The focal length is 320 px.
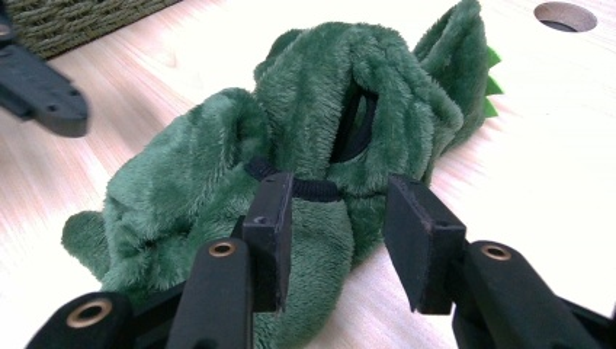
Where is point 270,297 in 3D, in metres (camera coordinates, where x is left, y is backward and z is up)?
(0.009, -0.075, -0.029)

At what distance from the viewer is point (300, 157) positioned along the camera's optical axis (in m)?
0.158

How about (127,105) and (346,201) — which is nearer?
(346,201)

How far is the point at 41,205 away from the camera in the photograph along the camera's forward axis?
0.197 metres

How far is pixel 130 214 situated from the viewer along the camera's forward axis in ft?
0.463

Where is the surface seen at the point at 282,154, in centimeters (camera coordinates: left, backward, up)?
(1.3, -16.1, 1.0)

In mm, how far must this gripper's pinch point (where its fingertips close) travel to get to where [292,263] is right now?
41

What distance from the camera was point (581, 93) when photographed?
228mm

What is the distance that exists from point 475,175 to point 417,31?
153 mm

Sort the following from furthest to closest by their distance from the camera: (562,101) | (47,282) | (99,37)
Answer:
(99,37)
(562,101)
(47,282)

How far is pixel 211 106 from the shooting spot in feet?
0.484

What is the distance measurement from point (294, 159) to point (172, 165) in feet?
0.187

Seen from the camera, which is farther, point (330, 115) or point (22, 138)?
point (22, 138)

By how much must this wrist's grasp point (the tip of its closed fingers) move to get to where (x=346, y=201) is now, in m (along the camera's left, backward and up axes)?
(-0.010, -0.043, -0.007)

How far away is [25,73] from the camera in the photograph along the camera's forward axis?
13.9 cm

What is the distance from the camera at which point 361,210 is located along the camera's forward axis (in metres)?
0.153

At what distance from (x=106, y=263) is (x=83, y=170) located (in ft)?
0.311

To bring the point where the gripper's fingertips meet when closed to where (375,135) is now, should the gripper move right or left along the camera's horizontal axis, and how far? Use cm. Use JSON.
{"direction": "right", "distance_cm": 2.4}

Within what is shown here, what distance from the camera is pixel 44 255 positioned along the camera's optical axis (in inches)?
7.02

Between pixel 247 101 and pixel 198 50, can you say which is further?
pixel 198 50

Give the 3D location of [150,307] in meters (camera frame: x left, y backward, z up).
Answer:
(0.031, -0.062, -0.026)

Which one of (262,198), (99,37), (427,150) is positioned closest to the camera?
(262,198)

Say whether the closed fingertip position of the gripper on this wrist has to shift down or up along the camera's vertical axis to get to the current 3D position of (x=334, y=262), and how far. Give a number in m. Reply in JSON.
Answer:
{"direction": "down", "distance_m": 0.032}

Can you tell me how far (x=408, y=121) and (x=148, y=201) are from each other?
12.2cm

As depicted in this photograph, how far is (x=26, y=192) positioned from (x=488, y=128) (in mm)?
309

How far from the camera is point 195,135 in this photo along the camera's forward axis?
0.145 metres

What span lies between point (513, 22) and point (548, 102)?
4.02 inches
